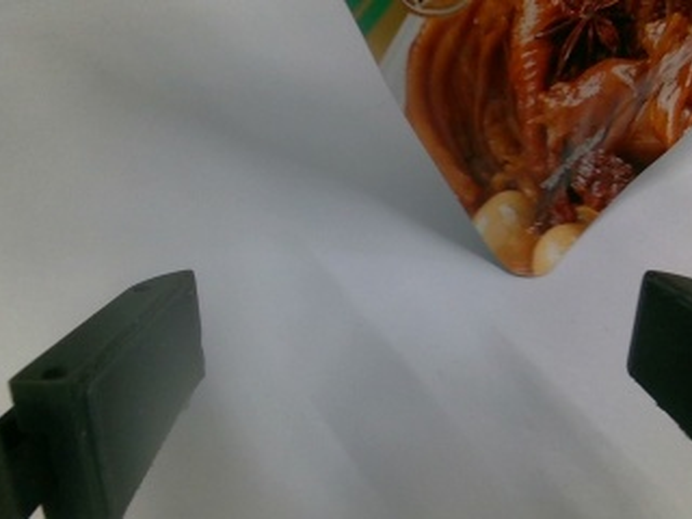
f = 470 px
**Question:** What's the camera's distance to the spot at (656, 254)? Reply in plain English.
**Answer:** I'd estimate 13.6 cm.

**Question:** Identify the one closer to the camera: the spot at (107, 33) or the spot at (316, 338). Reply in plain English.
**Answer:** It looks like the spot at (316, 338) is nearer.

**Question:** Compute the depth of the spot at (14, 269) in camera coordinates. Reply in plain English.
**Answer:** The camera is 15.5 cm from the spot at (14, 269).

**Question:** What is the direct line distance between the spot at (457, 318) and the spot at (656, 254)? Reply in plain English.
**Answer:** About 6.4 cm apart.

